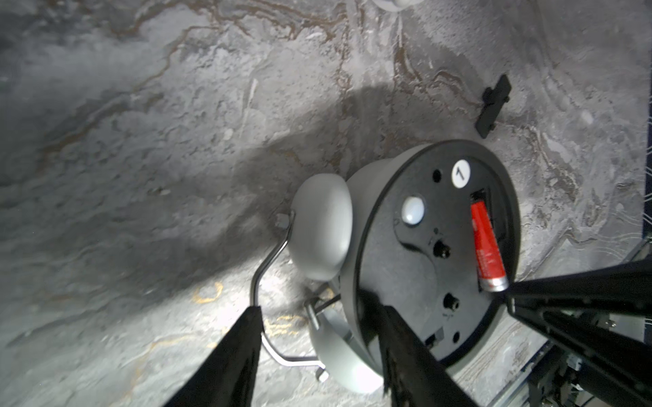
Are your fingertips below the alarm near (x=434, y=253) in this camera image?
yes
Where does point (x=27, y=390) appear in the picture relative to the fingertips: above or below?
below
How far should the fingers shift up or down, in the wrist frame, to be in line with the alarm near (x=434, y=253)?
1.4 cm up
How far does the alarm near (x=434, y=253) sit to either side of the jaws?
5.4 cm to the right
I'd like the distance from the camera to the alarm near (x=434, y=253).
10.9 cm
